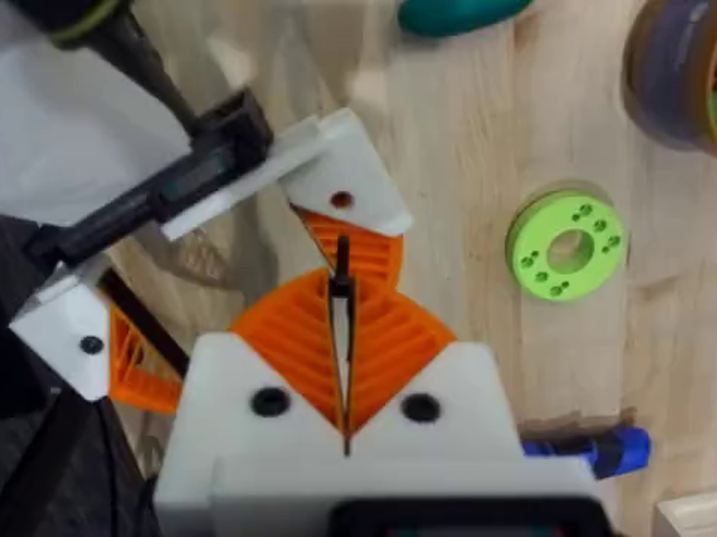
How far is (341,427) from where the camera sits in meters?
0.140

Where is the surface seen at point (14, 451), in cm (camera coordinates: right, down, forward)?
(-96.7, 51.5, 149.7)

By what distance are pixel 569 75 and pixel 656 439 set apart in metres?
0.372

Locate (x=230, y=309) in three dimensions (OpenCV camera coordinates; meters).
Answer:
(-0.103, 0.033, 0.438)

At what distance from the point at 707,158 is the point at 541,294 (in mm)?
163

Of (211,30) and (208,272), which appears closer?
(211,30)

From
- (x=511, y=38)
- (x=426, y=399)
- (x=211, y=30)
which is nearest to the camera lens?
(x=426, y=399)

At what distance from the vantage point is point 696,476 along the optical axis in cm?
58.1

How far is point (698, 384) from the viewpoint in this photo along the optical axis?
1.735 feet

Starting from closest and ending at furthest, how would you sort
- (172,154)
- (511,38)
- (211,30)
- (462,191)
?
1. (172,154)
2. (211,30)
3. (511,38)
4. (462,191)

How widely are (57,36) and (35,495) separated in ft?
0.981

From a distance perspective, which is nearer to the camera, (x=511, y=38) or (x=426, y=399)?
(x=426, y=399)

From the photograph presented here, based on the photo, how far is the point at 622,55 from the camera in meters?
0.393

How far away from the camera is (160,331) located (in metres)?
0.261

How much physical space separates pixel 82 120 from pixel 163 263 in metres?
0.277

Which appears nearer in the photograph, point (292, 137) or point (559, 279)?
point (292, 137)

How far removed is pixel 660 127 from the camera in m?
0.382

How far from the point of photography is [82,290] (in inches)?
8.91

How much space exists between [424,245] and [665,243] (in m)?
0.201

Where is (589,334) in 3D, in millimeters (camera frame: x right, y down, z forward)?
(201, 58, 490)

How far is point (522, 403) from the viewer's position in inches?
20.21

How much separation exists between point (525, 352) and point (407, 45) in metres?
0.279

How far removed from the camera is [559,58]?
38.8 centimetres
